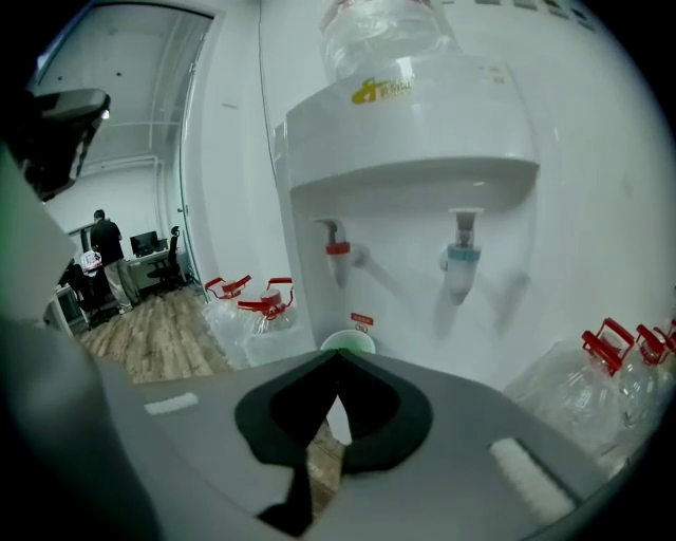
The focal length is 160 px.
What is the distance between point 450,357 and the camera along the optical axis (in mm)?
166

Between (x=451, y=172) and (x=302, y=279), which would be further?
(x=302, y=279)

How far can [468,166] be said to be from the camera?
91mm

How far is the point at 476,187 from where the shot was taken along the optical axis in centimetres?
10.6

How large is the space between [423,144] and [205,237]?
2.859 ft

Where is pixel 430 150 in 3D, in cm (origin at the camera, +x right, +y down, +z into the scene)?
(7.0, -8.9, 9.5)

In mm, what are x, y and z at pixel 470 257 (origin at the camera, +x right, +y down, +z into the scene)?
(109, -9, 109)

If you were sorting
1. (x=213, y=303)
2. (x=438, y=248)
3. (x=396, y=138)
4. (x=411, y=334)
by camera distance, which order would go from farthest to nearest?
(x=213, y=303) → (x=411, y=334) → (x=438, y=248) → (x=396, y=138)

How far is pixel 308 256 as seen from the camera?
218 millimetres

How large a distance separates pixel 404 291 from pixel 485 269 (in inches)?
3.56

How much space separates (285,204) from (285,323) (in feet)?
1.151

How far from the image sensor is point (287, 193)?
0.629ft

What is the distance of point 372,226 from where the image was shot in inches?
6.99

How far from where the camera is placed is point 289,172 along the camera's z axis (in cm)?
17.0

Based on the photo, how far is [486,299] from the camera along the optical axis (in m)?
0.130

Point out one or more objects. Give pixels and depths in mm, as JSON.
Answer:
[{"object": "blue tap", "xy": [462, 258], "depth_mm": 112}, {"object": "red tap", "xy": [337, 252], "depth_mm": 151}]

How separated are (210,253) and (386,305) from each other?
32.37 inches

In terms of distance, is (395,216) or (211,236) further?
(211,236)
